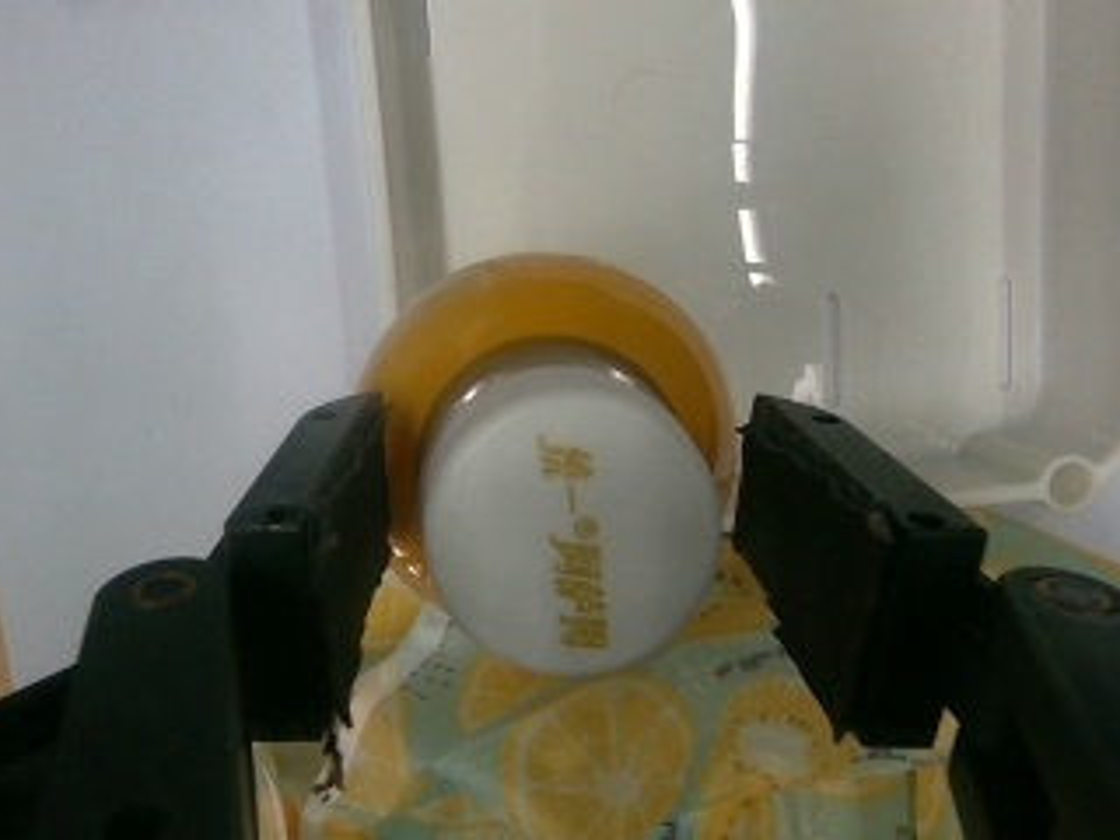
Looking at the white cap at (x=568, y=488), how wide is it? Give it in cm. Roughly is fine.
3
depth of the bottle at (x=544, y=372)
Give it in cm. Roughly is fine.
9
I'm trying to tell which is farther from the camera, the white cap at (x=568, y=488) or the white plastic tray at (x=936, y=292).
white plastic tray
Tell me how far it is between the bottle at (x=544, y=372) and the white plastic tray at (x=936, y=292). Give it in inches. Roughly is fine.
8
